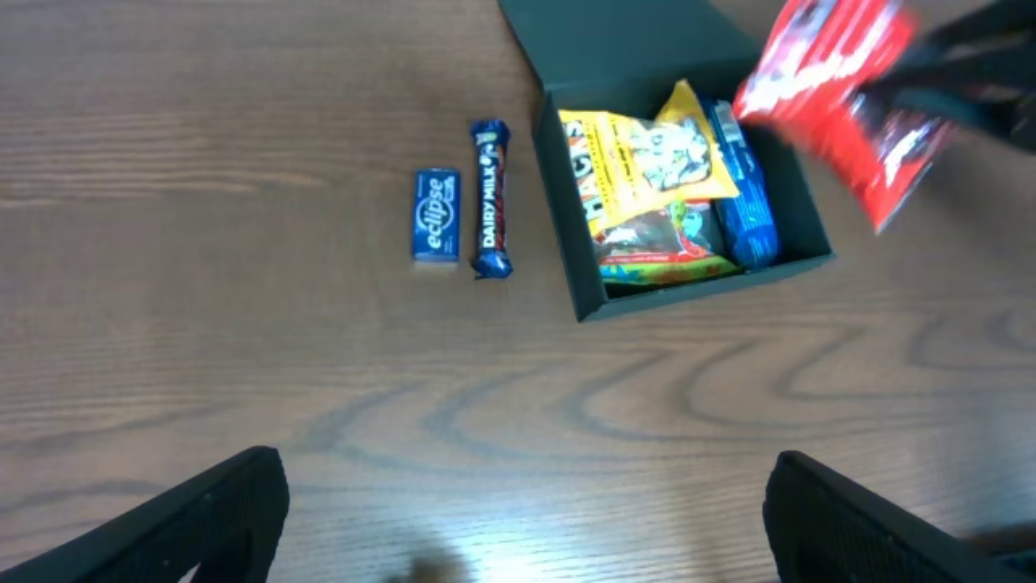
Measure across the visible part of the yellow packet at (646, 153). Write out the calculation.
True span ≈ 12.8 cm
Edge pixels: (575, 174), (714, 134)
Apparent span = √((714 - 575)² + (174 - 134)²) = 145 px
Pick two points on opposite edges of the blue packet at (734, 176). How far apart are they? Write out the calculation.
True span ≈ 15.7 cm
Edge pixels: (716, 101), (758, 269)
Apparent span = √((758 - 716)² + (269 - 101)²) = 173 px
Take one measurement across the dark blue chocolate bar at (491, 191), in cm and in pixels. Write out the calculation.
True span ≈ 14.3 cm
Edge pixels: (491, 120), (493, 277)
Apparent span = √((493 - 491)² + (277 - 120)²) = 157 px
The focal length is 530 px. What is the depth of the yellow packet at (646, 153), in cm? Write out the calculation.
Distance = focal length · true span / apparent span = 530 · 12.8 / 145 = 46.8 cm
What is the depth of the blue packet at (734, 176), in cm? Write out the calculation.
Distance = focal length · true span / apparent span = 530 · 15.7 / 173 = 48.1 cm
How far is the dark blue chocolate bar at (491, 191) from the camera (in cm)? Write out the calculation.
Distance = focal length · true span / apparent span = 530 · 14.3 / 157 = 48.3 cm
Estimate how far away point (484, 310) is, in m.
0.456
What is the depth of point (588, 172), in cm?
43.3
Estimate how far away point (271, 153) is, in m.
0.466
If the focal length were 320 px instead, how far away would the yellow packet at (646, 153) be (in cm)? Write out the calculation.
Distance = focal length · true span / apparent span = 320 · 12.8 / 145 = 28.2 cm
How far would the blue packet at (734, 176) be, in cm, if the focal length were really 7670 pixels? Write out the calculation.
Distance = focal length · true span / apparent span = 7670 · 15.7 / 173 = 696.1 cm
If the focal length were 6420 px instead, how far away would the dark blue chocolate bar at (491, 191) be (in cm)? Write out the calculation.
Distance = focal length · true span / apparent span = 6420 · 14.3 / 157 = 584.8 cm
